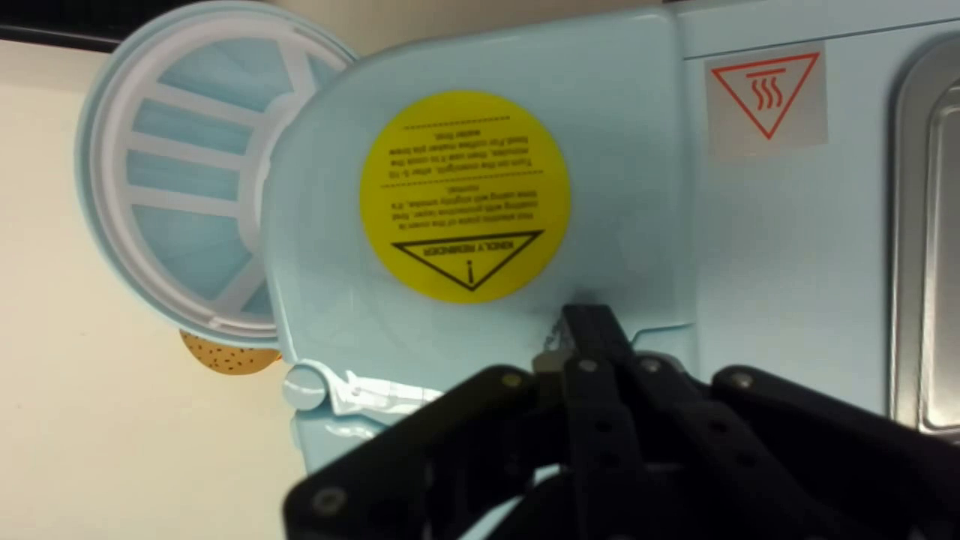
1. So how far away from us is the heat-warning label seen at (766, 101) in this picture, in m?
0.166m
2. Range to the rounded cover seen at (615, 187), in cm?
16.6cm
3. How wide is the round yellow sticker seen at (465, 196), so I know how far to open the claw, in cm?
6.4cm
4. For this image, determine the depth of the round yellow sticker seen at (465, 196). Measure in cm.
16.7cm
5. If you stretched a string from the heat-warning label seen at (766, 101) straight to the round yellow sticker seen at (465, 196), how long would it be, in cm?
9.5cm
